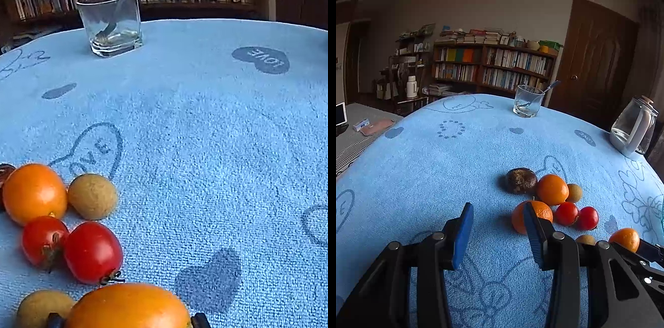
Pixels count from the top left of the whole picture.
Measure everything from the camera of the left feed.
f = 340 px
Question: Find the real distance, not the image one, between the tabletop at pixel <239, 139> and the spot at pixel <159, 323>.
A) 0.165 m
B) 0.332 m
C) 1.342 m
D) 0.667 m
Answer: A

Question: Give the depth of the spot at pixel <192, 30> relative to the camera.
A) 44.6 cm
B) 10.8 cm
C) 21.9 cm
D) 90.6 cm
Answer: A

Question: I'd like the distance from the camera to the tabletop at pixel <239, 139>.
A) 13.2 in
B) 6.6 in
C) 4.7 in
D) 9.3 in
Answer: D

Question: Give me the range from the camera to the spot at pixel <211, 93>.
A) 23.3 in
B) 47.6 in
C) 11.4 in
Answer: C

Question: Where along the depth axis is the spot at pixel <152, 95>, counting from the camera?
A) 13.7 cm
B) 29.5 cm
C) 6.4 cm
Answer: B

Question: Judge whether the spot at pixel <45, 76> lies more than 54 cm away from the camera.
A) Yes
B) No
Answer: B

